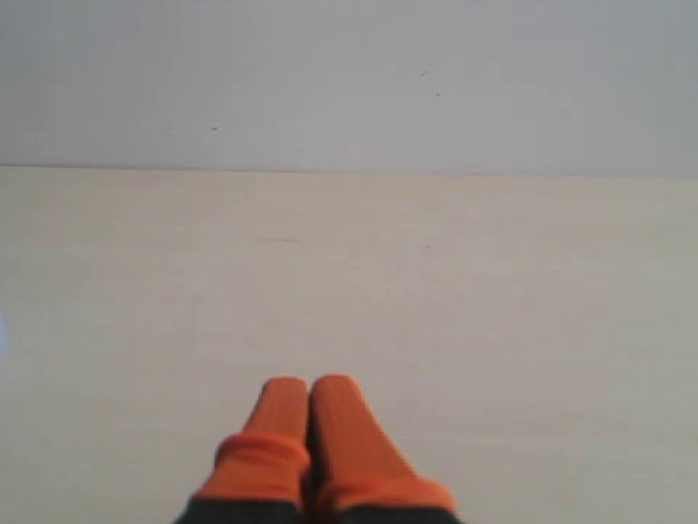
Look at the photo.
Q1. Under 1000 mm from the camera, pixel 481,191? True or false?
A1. True

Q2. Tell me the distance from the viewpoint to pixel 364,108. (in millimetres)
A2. 678

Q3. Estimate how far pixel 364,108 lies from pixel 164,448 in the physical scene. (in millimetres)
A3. 401

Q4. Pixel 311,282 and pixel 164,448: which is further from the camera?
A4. pixel 311,282

